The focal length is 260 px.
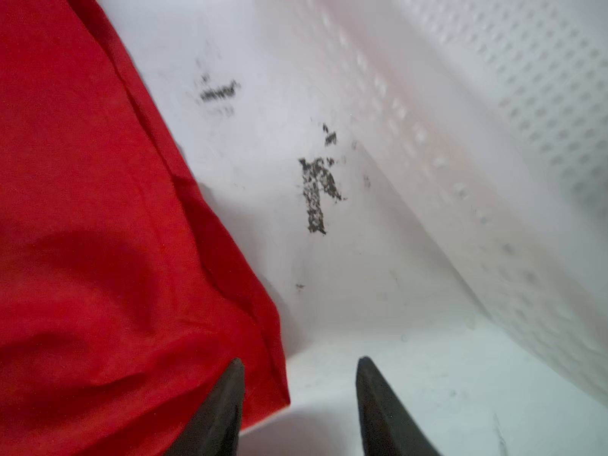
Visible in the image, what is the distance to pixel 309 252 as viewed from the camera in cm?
15.2

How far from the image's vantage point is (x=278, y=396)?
13.4 cm

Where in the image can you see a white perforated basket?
(530, 158)

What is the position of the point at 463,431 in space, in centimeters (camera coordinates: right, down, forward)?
(8.3, 10.0, 13.6)

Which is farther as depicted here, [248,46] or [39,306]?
[248,46]

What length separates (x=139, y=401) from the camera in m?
0.123

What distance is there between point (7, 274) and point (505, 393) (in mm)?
264

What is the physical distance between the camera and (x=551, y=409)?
5.49 inches

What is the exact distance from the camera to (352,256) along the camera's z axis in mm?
152

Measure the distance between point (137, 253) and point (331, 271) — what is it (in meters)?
0.109

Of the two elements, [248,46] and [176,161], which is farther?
[248,46]

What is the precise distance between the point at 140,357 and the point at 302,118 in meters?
0.157

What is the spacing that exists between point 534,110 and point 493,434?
7.30 inches

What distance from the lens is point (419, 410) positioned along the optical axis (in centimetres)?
13.8

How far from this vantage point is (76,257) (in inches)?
5.28

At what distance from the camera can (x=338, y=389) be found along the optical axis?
0.139 m

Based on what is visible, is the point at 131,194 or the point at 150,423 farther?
the point at 131,194

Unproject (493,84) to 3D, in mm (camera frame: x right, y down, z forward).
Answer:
(128, -91, 173)
